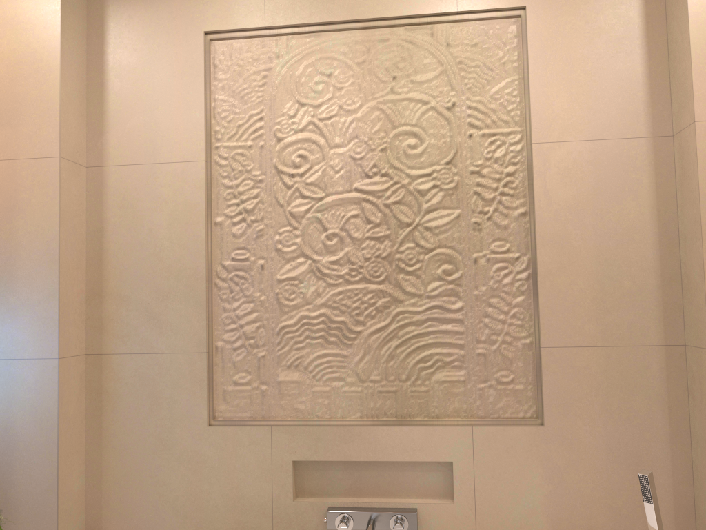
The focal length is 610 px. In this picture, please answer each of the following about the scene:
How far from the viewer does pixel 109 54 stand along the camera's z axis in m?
2.12

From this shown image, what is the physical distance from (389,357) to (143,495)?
3.05ft

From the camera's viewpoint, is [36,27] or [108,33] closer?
[36,27]

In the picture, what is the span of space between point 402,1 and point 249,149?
2.30 ft

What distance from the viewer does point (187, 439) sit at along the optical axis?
200 centimetres

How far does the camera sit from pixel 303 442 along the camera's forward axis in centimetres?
196

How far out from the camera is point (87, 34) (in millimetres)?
2134

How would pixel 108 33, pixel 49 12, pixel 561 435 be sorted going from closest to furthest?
pixel 561 435 < pixel 49 12 < pixel 108 33

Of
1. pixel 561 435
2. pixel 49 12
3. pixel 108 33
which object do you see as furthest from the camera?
pixel 108 33

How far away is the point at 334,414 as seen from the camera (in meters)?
1.98

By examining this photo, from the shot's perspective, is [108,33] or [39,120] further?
[108,33]

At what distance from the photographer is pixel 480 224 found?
6.42 ft

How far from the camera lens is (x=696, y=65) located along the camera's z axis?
1.74 meters

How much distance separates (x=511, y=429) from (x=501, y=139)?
91 centimetres

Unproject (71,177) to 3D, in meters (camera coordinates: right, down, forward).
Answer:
(-0.93, -0.29, 2.01)

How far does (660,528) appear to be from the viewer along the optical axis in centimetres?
165

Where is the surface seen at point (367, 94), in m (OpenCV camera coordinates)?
(0.05, -0.57, 2.03)

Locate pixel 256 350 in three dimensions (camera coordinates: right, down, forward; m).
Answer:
(-0.32, 0.28, 2.02)

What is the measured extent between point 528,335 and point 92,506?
153 centimetres

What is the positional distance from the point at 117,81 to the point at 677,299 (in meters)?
1.96

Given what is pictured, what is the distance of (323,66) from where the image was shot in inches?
80.8

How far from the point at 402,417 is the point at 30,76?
1627 mm

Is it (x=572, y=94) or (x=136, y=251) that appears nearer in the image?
(x=572, y=94)
